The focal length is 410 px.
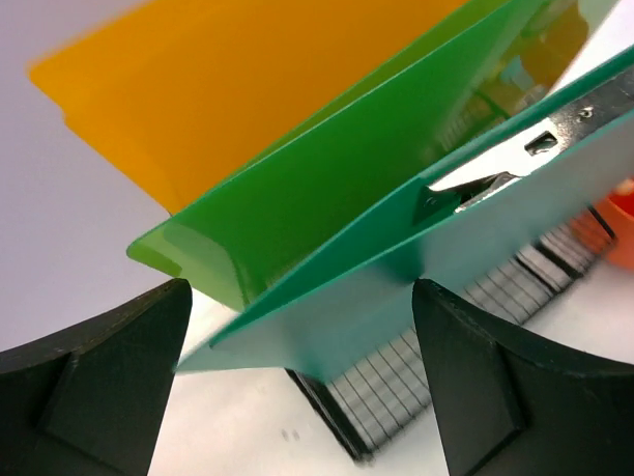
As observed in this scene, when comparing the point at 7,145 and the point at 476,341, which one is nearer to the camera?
the point at 476,341

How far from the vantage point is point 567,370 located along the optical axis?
64 millimetres

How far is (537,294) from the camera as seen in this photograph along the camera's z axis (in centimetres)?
40.2

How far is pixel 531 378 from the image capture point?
0.067 m

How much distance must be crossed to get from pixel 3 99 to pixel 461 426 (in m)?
0.347

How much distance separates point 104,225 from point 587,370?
1.377ft

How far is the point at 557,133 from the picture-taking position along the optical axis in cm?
10.2

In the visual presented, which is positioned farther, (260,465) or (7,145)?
(260,465)

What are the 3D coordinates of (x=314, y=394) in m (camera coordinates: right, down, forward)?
(-0.003, 0.155, 0.400)

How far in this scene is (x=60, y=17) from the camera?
0.271 m

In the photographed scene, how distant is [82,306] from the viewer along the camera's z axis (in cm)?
45.0

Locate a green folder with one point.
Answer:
[344,186]

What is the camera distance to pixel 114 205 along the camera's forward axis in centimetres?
38.9

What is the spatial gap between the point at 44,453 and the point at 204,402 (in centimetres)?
38.7

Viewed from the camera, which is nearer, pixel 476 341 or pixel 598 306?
pixel 476 341

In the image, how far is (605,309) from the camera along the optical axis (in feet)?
1.258

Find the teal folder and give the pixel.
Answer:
(448, 238)

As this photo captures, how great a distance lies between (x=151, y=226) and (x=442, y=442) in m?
0.386

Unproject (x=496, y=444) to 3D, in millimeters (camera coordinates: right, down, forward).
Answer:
(36, 42, 81)
